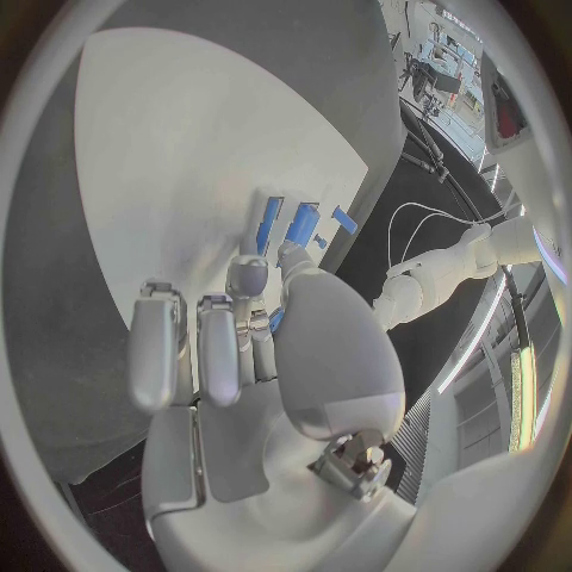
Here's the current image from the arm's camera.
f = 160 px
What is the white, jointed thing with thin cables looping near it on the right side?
It is a robot arm.

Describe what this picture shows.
A grey robotic hand reaches toward several blue pieces on a pale tabletop, with a white robot arm and a cluttered room in the background.

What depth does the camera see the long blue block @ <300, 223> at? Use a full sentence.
The long blue block @ <300, 223> is at a depth of 14.7 cm.

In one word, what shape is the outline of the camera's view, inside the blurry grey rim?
Round

